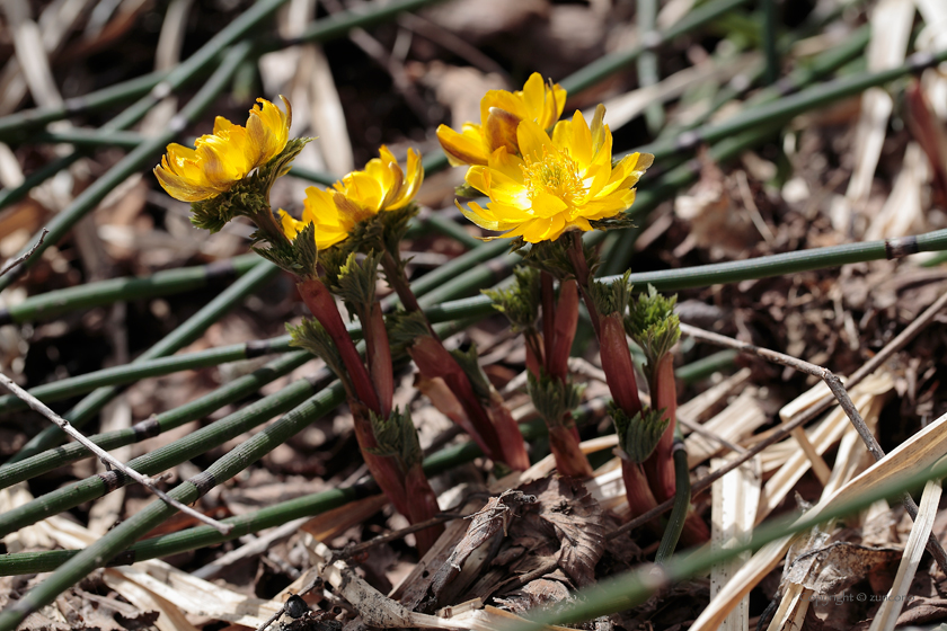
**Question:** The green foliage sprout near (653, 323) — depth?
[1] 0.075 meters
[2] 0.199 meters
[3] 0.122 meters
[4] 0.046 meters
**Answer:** 2

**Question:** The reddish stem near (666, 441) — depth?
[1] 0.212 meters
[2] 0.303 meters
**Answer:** 1

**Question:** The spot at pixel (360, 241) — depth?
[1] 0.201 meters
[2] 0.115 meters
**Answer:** 1

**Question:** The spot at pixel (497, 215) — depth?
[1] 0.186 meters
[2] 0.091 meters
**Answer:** 1

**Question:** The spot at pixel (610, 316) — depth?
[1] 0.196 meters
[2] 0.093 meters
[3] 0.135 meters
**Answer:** 1

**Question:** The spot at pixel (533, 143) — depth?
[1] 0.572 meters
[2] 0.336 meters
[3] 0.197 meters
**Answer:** 3

